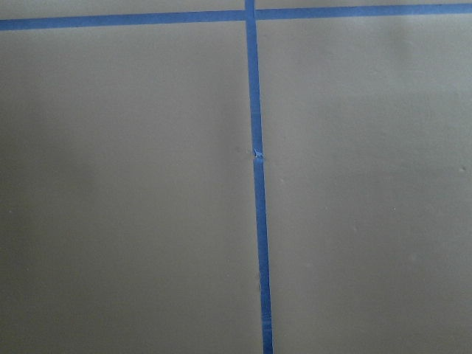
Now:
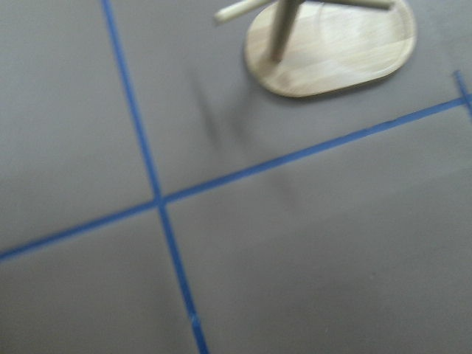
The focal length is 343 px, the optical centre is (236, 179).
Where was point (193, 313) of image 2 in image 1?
[258, 149]
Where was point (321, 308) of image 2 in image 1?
[396, 185]
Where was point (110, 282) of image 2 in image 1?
[175, 88]
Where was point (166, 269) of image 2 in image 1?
[240, 93]
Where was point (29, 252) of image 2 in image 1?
[88, 27]
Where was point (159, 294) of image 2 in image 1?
[226, 118]
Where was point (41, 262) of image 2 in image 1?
[100, 43]
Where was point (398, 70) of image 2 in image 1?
out of view
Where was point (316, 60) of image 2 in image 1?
out of view
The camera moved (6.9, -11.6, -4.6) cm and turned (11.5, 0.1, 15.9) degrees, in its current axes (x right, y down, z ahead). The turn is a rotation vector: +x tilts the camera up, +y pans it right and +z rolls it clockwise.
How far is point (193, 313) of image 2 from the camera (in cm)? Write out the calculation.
In image 1: (258, 149)
Lens distortion: small
Corrected for the turn = (258, 149) rotated by (-11.5, -0.1, -15.9) degrees = (258, 212)
Shift in y = 212 - 313 = -101 px
Pixels from centre = 212 - 179 = 33 px
Depth = (focal length × move down - pixels from centre × move ahead) / shift = (343 × (-11.6) - 33 × (-4.6)) / (-101) = (-3978.8 - (-151.8)) / (-101) = -3827 / (-101) = 37.9 cm
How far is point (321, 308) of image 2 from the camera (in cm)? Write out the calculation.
In image 1: (396, 185)
Lens distortion: small
Corrected for the turn = (396, 185) rotated by (-11.5, -0.1, -15.9) degrees = (402, 209)
Shift in y = 209 - 308 = -99 px
Pixels from centre = 209 - 179 = 30 px
Depth = (focal length × move down - pixels from centre × move ahead) / shift = (343 × (-11.6) - 30 × (-4.6)) / (-99) = (-3978.8 - (-138)) / (-99) = -3840.8 / (-99) = 38.8 cm
